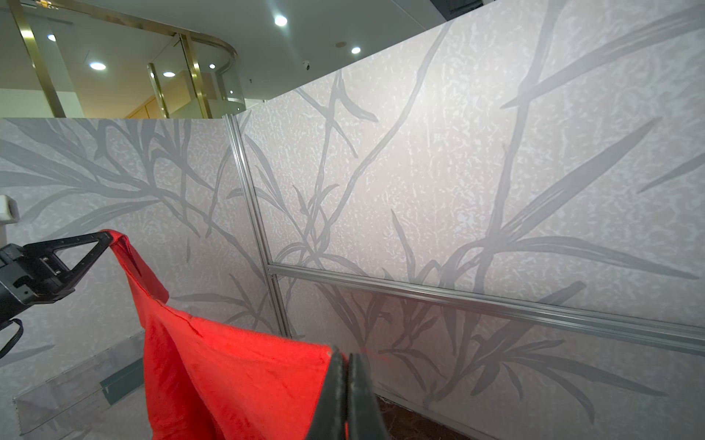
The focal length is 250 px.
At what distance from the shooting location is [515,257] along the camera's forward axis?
1.727 ft

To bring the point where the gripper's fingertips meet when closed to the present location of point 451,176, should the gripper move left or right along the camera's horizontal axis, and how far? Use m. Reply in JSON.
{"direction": "right", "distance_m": 0.238}

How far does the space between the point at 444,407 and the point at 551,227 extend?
58.4 cm

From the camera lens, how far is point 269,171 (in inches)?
34.28

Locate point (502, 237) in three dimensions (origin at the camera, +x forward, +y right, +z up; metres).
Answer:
(0.529, 0.338, -0.032)

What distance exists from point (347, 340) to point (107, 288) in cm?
71.2

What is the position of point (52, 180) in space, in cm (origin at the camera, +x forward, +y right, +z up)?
(56.3, -66.5, 8.7)

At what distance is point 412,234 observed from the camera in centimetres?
64.3

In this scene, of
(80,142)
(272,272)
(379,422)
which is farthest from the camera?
(272,272)

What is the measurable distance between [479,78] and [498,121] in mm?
84

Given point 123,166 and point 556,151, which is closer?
point 556,151

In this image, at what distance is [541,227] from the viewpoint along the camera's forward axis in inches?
19.17

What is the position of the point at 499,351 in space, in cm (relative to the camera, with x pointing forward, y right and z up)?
(60.5, 37.9, -29.8)

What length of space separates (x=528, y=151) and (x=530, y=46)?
16.5 centimetres

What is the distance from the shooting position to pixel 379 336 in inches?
31.95

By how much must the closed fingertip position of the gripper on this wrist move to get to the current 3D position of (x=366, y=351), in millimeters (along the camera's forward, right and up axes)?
(768, 77, -375)

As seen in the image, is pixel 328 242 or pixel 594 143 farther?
pixel 328 242

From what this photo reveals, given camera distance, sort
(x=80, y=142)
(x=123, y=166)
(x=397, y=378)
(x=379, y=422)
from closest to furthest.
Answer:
(x=379, y=422) < (x=80, y=142) < (x=123, y=166) < (x=397, y=378)

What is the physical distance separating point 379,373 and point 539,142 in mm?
781

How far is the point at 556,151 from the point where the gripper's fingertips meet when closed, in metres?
0.539

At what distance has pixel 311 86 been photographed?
67.3 cm

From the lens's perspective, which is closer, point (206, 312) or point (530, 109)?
point (530, 109)

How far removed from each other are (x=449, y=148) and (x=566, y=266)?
0.312 metres

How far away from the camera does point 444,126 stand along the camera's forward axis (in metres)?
0.527

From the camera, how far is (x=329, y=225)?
791 mm

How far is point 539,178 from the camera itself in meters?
0.465

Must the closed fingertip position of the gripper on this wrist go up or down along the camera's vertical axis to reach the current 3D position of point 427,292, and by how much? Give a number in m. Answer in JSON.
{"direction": "down", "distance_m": 0.126}
